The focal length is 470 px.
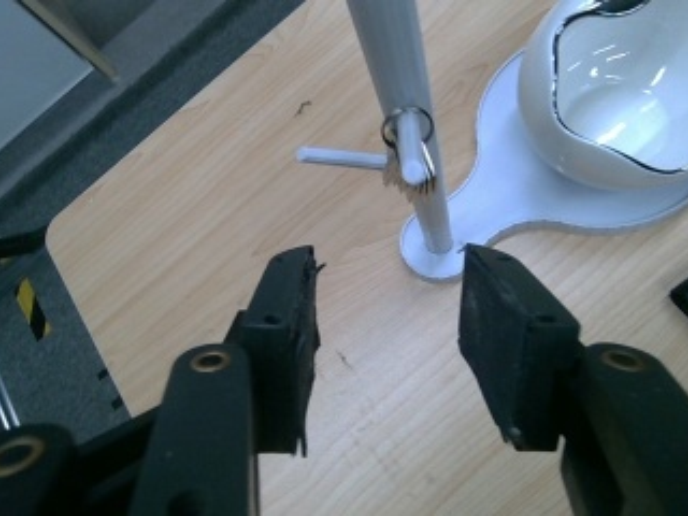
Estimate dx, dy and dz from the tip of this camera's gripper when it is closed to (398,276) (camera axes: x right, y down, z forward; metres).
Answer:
(0.033, 0.006, 0.243)

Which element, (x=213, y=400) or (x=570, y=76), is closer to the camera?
(x=213, y=400)

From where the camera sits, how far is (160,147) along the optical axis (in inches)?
17.87

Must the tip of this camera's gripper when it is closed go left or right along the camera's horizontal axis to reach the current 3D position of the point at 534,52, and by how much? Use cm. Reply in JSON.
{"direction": "right", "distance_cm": 10.4}

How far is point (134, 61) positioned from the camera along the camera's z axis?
53.60 inches

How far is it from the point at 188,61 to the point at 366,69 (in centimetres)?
107.4

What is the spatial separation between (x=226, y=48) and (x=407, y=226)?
1.15m

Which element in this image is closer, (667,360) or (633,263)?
(667,360)

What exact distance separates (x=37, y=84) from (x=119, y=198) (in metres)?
1.06

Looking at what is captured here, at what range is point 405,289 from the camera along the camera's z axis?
13.88 inches

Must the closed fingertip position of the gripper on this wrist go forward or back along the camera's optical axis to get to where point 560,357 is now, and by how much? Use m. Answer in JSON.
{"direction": "back", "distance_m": 0.040}

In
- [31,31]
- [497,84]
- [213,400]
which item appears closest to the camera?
[213,400]

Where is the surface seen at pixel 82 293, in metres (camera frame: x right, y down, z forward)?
(-0.241, 0.033, 0.427)

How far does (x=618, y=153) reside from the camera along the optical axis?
0.25 m

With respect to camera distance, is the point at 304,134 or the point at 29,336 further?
the point at 29,336

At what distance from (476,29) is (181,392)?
42.6 cm

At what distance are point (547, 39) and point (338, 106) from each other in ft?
0.63

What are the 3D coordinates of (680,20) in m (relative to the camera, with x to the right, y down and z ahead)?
(0.214, -0.151, 0.295)

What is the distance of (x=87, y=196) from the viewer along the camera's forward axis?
0.46 metres

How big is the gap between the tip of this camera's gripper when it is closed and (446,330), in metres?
0.24

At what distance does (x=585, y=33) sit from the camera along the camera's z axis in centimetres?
29.0

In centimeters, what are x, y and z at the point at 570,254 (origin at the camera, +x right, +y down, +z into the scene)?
(16.0, -0.2, 33.0)

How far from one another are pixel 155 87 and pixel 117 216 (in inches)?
40.41

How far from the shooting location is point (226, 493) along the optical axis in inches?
1.92

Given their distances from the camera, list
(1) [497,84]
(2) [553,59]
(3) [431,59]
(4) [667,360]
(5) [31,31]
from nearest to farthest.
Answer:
(2) [553,59], (4) [667,360], (1) [497,84], (3) [431,59], (5) [31,31]

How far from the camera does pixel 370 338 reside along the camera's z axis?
1.143ft

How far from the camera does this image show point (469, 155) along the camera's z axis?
37.0 cm
